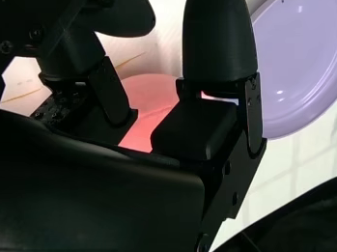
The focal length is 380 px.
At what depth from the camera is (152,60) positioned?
0.336 m

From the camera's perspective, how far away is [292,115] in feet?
1.464

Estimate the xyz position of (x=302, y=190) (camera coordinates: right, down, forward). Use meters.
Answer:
(0.214, 0.103, 0.597)

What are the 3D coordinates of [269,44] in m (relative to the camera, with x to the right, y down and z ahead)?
(0.103, -0.084, 0.375)

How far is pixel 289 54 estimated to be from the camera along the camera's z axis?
0.398 m

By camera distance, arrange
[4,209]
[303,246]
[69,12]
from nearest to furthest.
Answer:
[4,209] → [69,12] → [303,246]

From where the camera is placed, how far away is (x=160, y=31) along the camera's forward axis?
1.054 feet

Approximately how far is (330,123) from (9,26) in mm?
514

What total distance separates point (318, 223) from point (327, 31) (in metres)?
0.567

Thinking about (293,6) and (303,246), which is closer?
(293,6)

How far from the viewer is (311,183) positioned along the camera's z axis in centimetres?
59.8

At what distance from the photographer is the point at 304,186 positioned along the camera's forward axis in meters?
0.593

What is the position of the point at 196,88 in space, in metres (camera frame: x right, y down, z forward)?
(0.010, -0.013, 0.128)

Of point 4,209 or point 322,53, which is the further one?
point 322,53

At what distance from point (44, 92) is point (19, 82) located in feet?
0.065

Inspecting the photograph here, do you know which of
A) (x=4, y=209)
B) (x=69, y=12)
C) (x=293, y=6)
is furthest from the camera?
(x=293, y=6)

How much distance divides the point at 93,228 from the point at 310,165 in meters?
0.546

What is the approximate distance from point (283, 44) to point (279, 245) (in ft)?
1.843

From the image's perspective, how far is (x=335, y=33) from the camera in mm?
405

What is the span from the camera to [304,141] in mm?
518

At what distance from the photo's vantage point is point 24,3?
3.13 inches

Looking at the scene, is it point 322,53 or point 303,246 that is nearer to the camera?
point 322,53

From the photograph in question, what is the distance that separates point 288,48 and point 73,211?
14.54 inches
